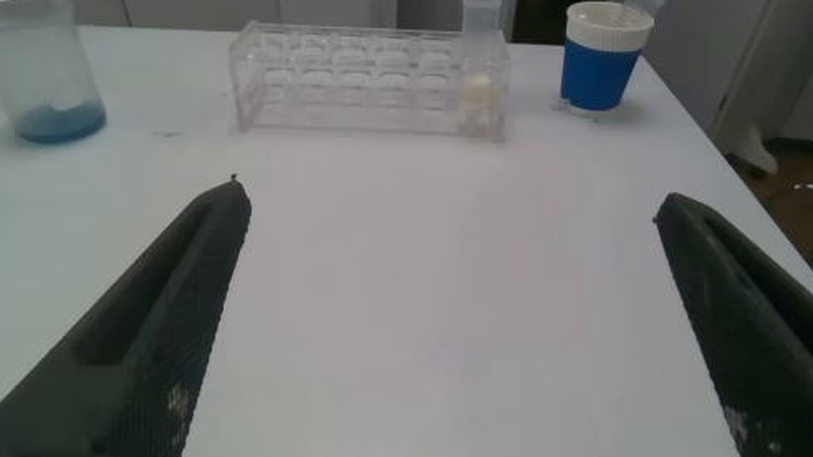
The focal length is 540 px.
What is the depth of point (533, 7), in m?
2.483
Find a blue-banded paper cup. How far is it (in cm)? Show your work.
Location: (601, 50)
Edges: (603, 109), (611, 2)
Apparent size = sqrt((611 - 603)^2 + (109 - 2)^2) = 107 px
Real size: about 10.2 cm
Distance = focal length * real size / apparent size = 540 * 10.2 / 107 = 51.5 cm
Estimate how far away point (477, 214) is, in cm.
39.8
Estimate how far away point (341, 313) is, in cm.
32.2
